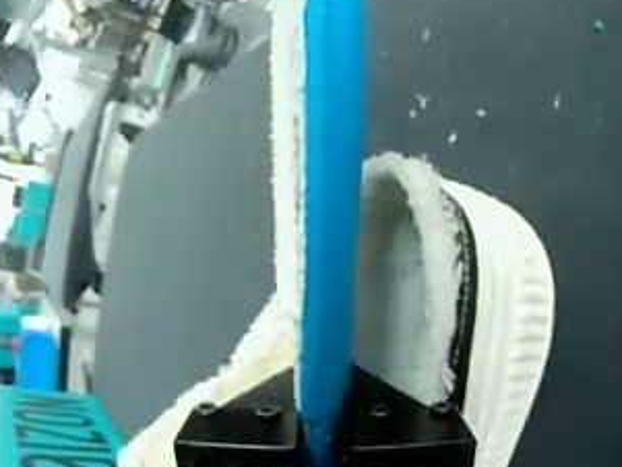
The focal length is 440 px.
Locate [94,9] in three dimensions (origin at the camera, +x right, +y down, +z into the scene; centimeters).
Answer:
(-188.9, -190.0, 306.7)

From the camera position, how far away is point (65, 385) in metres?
1.121

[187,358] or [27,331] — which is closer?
[187,358]

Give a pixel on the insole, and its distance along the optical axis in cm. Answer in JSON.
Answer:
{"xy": [323, 162], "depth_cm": 6.8}

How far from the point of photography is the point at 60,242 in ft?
4.193

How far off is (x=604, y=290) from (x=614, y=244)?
1.5 cm

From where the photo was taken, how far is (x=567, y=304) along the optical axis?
12.2cm

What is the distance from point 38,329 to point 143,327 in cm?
109.7

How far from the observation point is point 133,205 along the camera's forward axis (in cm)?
54.7

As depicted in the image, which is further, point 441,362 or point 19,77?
point 19,77

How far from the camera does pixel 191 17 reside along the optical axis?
83.67 inches

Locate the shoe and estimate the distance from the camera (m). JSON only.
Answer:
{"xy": [496, 306], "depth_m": 0.111}

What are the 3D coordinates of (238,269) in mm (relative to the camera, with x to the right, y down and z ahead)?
(-48, 24, 286)

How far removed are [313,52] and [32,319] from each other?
1.663 metres

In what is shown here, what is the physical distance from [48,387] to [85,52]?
9.852ft

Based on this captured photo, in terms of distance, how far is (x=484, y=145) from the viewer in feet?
0.518

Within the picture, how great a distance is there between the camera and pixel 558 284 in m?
0.125

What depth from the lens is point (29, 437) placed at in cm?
34.2

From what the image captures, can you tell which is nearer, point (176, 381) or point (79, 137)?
point (176, 381)
